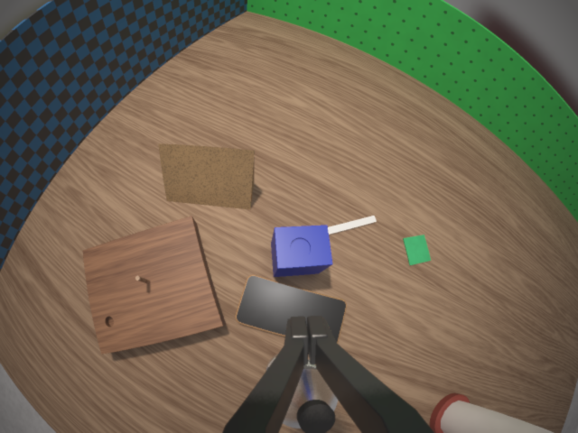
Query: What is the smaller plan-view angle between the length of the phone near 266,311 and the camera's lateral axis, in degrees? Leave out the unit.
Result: 15
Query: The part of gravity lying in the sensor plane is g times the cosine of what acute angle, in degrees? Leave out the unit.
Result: 67
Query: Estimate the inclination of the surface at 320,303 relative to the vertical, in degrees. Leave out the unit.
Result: 90
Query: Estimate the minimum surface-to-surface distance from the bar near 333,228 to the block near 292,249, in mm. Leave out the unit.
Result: 10
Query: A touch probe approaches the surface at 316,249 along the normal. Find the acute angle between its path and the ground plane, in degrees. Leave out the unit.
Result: 90
